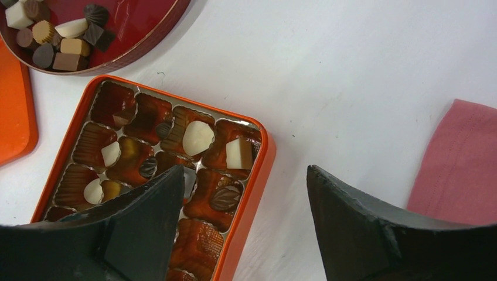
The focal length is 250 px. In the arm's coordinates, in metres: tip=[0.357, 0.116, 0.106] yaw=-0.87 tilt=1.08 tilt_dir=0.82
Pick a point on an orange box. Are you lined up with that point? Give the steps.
Orange box: at (254, 182)
Where the gripper would land if it went straight down: (259, 174)
Error right in the image ≈ -0.004 m
Error up in the image ≈ -0.006 m
Image right, in the arm's axes = (cos(yaw), sin(yaw)) = (cos(-0.87), sin(-0.87)) = (0.645, -0.764)
Image up, in the arm's axes = (-sin(yaw), cos(yaw)) = (0.764, 0.645)
Move = error right * image right + error up * image up = -0.004 * (0.645, -0.764) + (-0.006) * (0.764, 0.645) = (-0.007, -0.001) m
New position = tip + move = (0.357, 0.116) + (-0.007, -0.001) = (0.350, 0.115) m
Distance to move = sqrt((-0.007)^2 + (-0.001)^2) = 0.007 m
Lined up (within 0.02 m)? 0.007 < 0.02, so yes
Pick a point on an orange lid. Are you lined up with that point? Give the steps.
Orange lid: at (17, 118)
Where the gripper would land if it went straight down: (259, 174)
Error right in the image ≈ -0.323 m
Error up in the image ≈ 0.078 m
Image right, in the arm's axes = (cos(yaw), sin(yaw)) = (cos(-0.87), sin(-0.87)) = (0.645, -0.764)
Image up, in the arm's axes = (-sin(yaw), cos(yaw)) = (0.764, 0.645)
Move = error right * image right + error up * image up = -0.323 * (0.645, -0.764) + 0.078 * (0.764, 0.645) = (-0.149, 0.297) m
New position = tip + move = (0.357, 0.116) + (-0.149, 0.297) = (0.208, 0.413) m
Distance to move = sqrt((-0.149)^2 + 0.297^2) = 0.332 m
Lined up (within 0.02 m)? 0.332 >= 0.02, so no
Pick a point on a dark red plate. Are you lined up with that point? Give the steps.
Dark red plate: at (143, 20)
Where the gripper would land if it went straight down: (259, 174)
Error right in the image ≈ -0.146 m
Error up in the image ≈ 0.188 m
Image right, in the arm's axes = (cos(yaw), sin(yaw)) = (cos(-0.87), sin(-0.87)) = (0.645, -0.764)
Image up, in the arm's axes = (-sin(yaw), cos(yaw)) = (0.764, 0.645)
Move = error right * image right + error up * image up = -0.146 * (0.645, -0.764) + 0.188 * (0.764, 0.645) = (0.049, 0.233) m
New position = tip + move = (0.357, 0.116) + (0.049, 0.233) = (0.406, 0.349) m
Distance to move = sqrt(0.049^2 + 0.233^2) = 0.238 m
Lined up (within 0.02 m)? 0.238 >= 0.02, so no
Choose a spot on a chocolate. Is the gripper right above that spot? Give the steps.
Chocolate: at (70, 61)
Where the gripper would land if it went straight down: (259, 174)
Error right in the image ≈ -0.232 m
Error up in the image ≈ 0.138 m
Image right, in the arm's axes = (cos(yaw), sin(yaw)) = (cos(-0.87), sin(-0.87)) = (0.645, -0.764)
Image up, in the arm's axes = (-sin(yaw), cos(yaw)) = (0.764, 0.645)
Move = error right * image right + error up * image up = -0.232 * (0.645, -0.764) + 0.138 * (0.764, 0.645) = (-0.044, 0.266) m
New position = tip + move = (0.357, 0.116) + (-0.044, 0.266) = (0.313, 0.382) m
Distance to move = sqrt((-0.044)^2 + 0.266^2) = 0.270 m
Lined up (within 0.02 m)? 0.270 >= 0.02, so no
